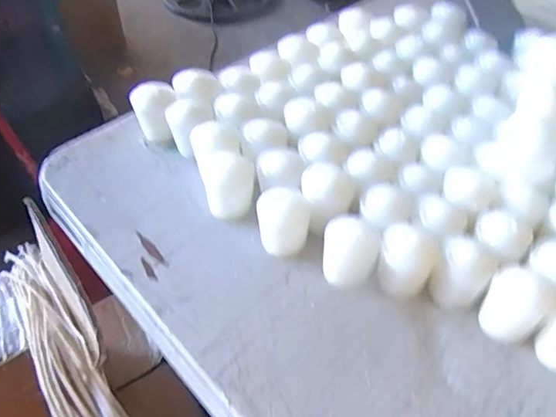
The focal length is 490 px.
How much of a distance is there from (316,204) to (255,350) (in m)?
0.113

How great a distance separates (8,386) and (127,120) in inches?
11.03

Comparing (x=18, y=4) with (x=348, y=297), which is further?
(x=18, y=4)

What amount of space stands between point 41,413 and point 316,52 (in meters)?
0.436

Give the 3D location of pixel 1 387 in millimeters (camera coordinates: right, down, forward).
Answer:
(-265, 171, 478)

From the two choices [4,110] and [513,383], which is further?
[4,110]

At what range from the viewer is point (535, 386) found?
30.2cm

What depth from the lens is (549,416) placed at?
291mm

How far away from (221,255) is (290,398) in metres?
0.116

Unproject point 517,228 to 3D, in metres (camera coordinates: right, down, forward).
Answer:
(0.165, 0.014, 0.329)

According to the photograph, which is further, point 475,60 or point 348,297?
point 475,60

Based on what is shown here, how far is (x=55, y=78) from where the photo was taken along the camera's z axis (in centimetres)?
111.9

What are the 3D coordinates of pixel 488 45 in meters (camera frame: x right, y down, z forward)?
(0.211, -0.163, 0.481)

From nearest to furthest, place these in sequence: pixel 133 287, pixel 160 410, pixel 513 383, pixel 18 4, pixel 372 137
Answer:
pixel 513 383
pixel 133 287
pixel 372 137
pixel 160 410
pixel 18 4

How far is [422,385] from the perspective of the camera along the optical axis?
303mm

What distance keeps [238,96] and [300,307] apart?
0.631 feet

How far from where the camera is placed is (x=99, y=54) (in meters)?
1.748

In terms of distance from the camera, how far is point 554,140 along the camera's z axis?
363 mm

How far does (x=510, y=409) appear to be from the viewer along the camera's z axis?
29.3 cm

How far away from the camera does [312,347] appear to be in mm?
320

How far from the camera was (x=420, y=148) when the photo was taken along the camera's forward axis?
1.278 ft

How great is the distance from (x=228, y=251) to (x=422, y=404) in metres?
0.170

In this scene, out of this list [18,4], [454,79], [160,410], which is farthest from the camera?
[18,4]
